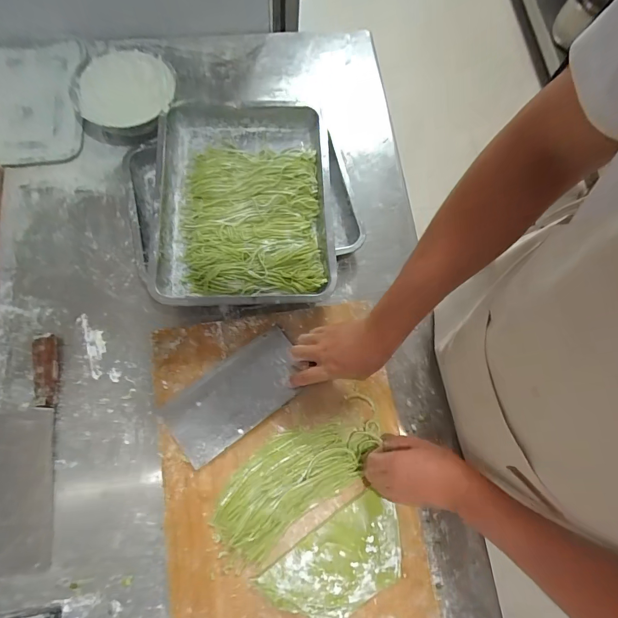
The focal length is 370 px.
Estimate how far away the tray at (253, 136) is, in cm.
61.8
